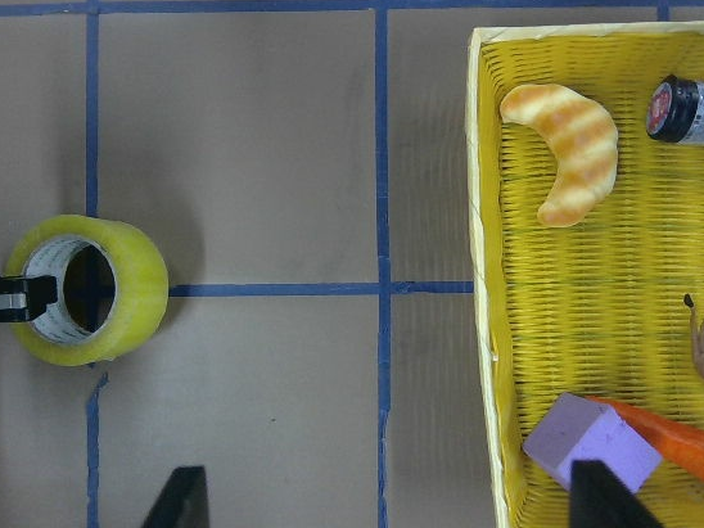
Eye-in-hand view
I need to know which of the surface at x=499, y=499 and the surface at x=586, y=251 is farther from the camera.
the surface at x=586, y=251
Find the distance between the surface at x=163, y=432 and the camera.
49.7 cm
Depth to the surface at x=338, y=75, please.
49.5 cm
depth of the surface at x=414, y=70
49.6 cm
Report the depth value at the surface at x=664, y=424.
45.9 cm
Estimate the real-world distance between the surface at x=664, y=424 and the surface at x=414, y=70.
34.2 cm
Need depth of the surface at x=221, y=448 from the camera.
49.7 cm
